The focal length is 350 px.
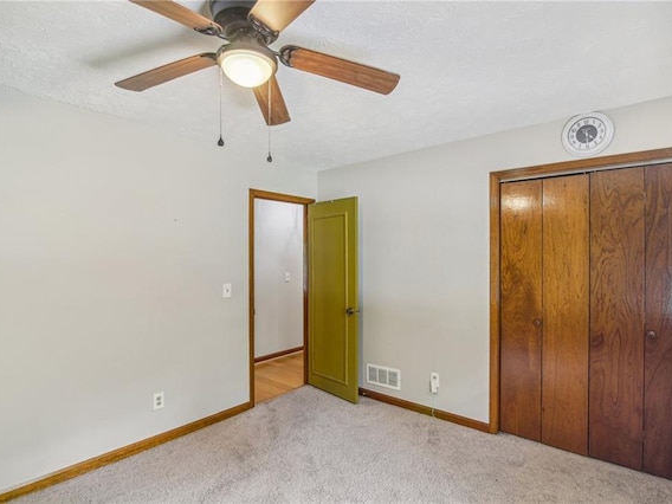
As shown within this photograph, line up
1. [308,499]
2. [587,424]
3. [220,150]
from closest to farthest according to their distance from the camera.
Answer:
[308,499], [587,424], [220,150]

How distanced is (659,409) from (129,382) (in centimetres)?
348

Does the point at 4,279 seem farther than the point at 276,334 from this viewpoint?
No

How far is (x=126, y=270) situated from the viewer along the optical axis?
8.05 ft

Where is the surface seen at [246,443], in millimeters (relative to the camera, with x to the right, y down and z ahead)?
(-665, 1428, 2613)

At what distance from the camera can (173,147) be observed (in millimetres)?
2708

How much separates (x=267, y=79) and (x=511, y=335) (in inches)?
96.6

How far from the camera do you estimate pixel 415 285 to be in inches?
122

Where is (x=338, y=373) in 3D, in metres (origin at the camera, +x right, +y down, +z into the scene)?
(0.03, 1.21, 3.46)

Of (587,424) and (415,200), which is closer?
(587,424)

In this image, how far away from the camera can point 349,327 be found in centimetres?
336

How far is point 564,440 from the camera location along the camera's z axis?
8.01ft

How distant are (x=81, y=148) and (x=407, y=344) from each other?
9.49ft

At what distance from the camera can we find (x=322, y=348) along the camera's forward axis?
12.0 ft

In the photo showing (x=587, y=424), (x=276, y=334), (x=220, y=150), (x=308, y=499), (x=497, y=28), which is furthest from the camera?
(x=276, y=334)

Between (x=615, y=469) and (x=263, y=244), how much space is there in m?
4.13

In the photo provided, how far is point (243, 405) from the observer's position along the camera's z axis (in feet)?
10.3

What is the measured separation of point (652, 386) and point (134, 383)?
11.3ft

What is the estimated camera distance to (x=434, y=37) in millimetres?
1515

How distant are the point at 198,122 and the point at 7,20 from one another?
3.65 feet

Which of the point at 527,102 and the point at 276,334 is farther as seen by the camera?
the point at 276,334

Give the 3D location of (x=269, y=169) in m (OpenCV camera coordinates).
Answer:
(-0.64, -0.80, 3.39)

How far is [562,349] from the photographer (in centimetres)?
244
